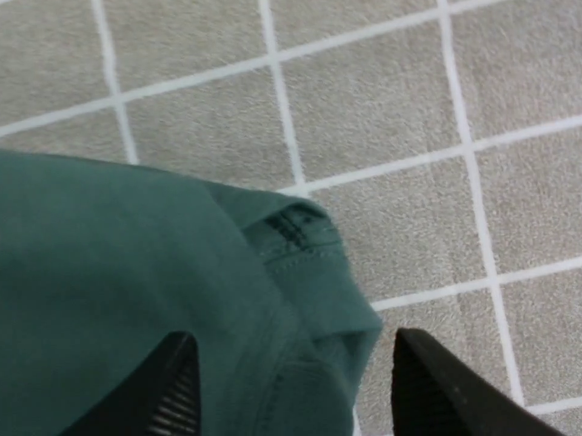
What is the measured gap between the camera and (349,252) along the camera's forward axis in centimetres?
15.9

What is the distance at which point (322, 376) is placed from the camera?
157 millimetres

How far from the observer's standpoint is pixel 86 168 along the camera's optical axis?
0.530ft

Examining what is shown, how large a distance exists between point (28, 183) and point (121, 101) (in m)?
0.037

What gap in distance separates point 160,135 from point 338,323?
0.075 meters

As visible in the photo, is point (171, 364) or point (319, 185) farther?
point (319, 185)

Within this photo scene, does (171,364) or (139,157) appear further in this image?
(139,157)

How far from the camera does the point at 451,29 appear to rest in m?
0.155

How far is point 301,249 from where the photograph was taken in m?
0.159

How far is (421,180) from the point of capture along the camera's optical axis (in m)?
0.157

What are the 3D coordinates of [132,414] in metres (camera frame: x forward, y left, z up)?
(0.081, 0.024, -0.029)

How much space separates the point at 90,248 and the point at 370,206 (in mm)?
82

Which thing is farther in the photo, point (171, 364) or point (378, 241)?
point (378, 241)

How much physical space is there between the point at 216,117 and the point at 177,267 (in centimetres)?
4.5

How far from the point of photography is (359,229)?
0.159 meters

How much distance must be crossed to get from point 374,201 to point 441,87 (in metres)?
0.037

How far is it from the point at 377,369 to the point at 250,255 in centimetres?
5.0

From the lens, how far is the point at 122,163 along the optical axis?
0.533 feet

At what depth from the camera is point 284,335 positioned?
0.519 ft

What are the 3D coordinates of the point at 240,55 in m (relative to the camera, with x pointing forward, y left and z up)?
(0.158, 0.014, 0.047)

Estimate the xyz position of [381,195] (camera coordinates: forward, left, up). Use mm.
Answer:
(158, -26, 6)
